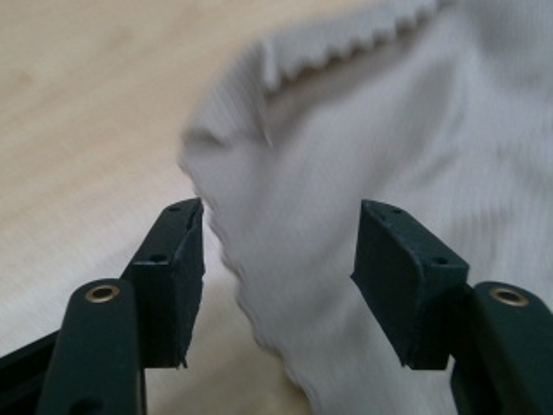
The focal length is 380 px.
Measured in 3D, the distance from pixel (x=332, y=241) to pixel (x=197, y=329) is 5.4 centimetres.
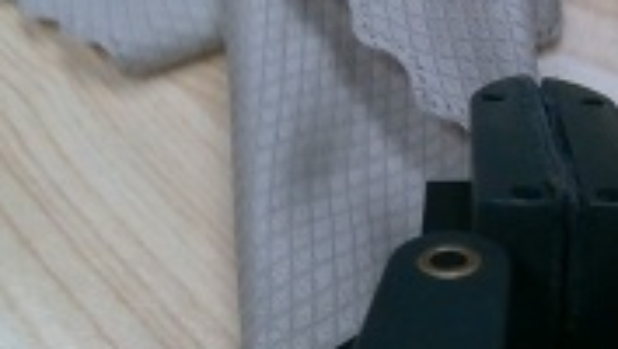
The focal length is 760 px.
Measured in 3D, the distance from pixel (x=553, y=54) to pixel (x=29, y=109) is 9.1 centimetres.
